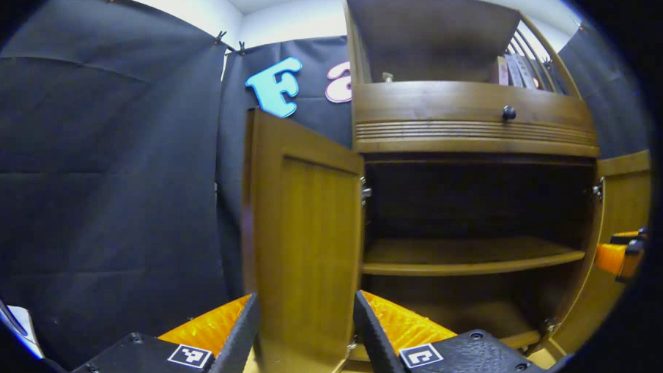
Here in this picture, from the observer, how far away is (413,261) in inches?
14.87

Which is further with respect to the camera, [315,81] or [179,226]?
[315,81]

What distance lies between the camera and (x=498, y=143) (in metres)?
0.28

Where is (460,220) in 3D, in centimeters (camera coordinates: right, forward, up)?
(35.9, 57.5, -10.4)

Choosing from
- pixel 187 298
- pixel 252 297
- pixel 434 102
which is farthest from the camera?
pixel 187 298

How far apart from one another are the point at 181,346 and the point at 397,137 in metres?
0.35

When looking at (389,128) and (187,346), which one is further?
(389,128)

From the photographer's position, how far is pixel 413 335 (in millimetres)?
82

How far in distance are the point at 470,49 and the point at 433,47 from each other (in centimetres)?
13.9

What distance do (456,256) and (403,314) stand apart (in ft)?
1.22

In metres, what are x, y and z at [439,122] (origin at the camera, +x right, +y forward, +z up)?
(0.163, 0.314, 0.108)

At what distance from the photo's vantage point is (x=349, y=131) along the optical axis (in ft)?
2.63

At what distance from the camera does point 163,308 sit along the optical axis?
496 mm

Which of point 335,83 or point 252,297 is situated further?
point 335,83

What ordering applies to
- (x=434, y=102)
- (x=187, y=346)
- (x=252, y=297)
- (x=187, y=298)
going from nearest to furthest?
(x=187, y=346), (x=252, y=297), (x=434, y=102), (x=187, y=298)

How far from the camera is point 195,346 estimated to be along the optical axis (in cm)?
6.5

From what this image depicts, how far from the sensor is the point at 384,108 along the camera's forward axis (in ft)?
1.12

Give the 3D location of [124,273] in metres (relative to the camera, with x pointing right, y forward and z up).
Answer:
(-0.588, 0.427, -0.281)

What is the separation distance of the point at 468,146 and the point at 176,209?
2.525ft

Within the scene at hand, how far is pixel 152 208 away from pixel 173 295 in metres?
0.32

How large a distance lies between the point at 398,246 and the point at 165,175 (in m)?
0.70

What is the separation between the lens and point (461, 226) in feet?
1.88

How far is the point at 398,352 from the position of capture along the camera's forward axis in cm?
6.9
